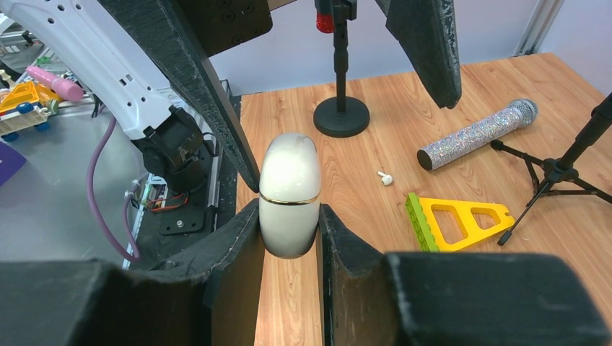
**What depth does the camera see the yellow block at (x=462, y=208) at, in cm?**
44.6 cm.

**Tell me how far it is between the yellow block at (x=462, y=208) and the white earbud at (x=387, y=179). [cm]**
11.5 cm.

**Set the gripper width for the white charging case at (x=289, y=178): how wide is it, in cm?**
2.0 cm.

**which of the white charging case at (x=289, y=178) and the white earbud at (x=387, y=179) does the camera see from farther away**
The white earbud.

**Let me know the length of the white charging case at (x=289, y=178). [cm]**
4.6 cm.

